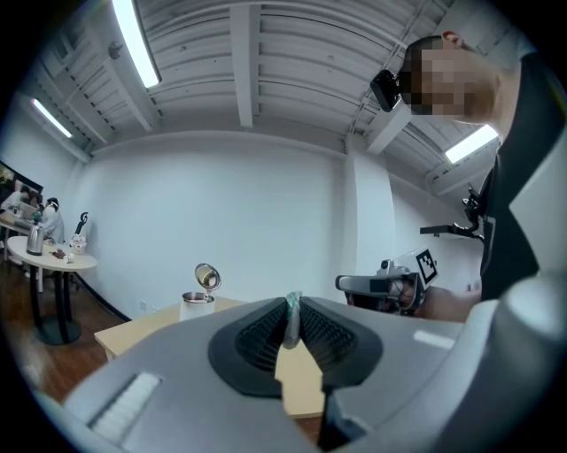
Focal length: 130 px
Question: distance from camera to the spot at pixel [330, 169]?
Answer: 1.48 meters

Question: Let me check the distance from the spot at pixel [407, 191] to the spot at pixel [359, 253].
Answer: 1.63 meters

Question: Is the spot at pixel [287, 244] in excess of 2 meters from the lens?
Answer: no

Question: From the camera's point of view, is the spot at pixel [266, 140] more than 0.9 meters away?
Answer: yes

Question: If I drew a straight line from the spot at pixel [281, 176] to the spot at pixel [330, 169], how long would it be?
Answer: 0.62 meters

